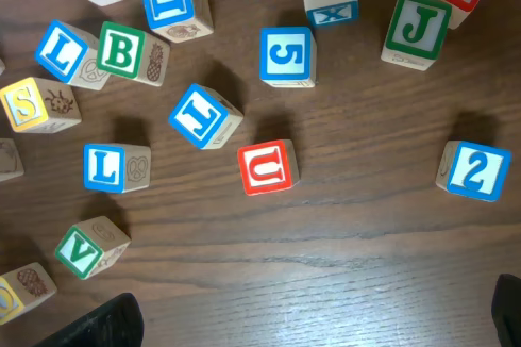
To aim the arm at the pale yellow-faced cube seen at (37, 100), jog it 0.180 metres to the left and 0.031 metres up.
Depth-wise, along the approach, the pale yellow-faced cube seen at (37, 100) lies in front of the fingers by 0.159 metres.
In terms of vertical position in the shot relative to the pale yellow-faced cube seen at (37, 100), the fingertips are further down.
